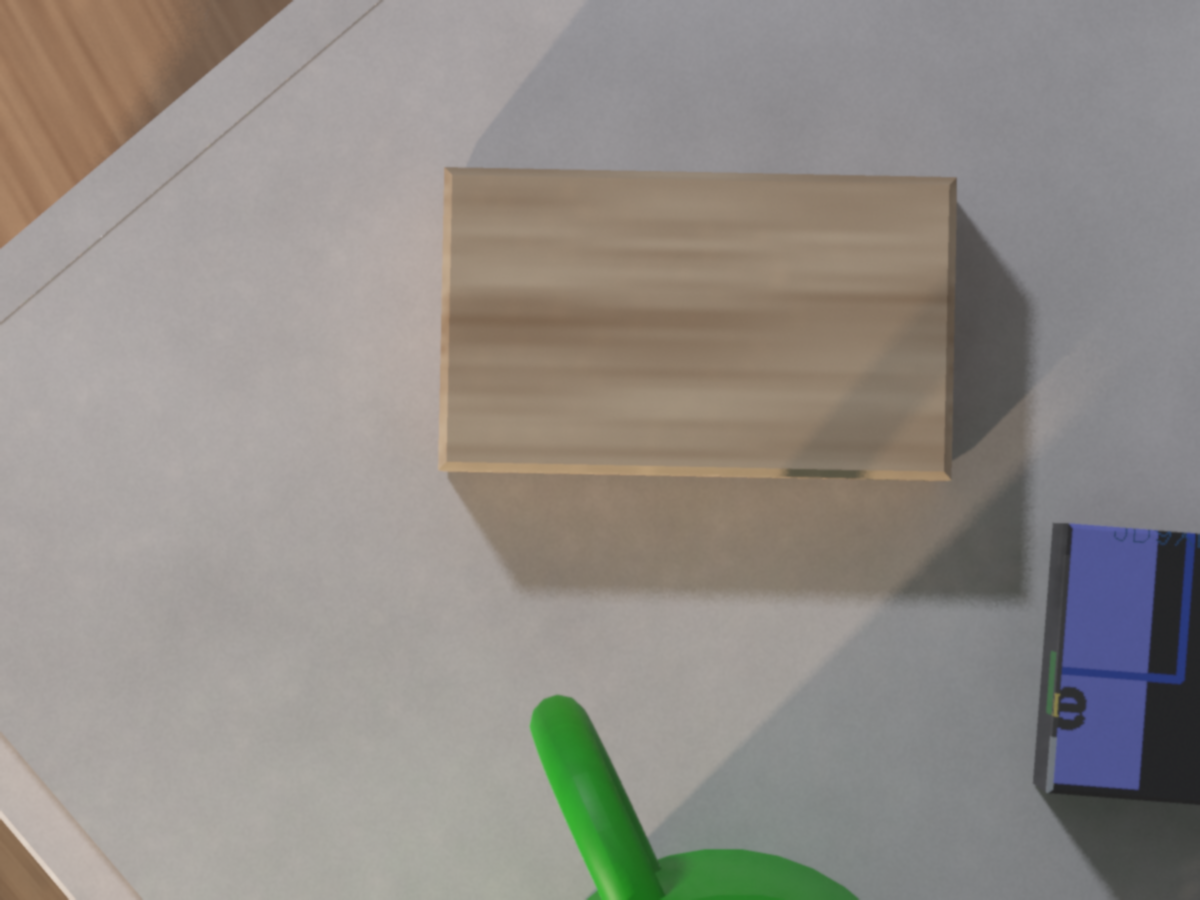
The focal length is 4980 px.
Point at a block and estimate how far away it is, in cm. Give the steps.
Location: (697, 324)
Opposite edges: (441, 319), (953, 329)
Apparent size = sqrt((953 - 441)**2 + (329 - 319)**2) = 512 px
Actual size ~ 9.1 cm
Distance from the camera = focal length * actual size / apparent size = 4980 * 9.1 / 512 = 88.5 cm
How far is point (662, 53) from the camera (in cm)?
91.2
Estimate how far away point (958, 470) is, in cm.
91.1
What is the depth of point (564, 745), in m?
0.826
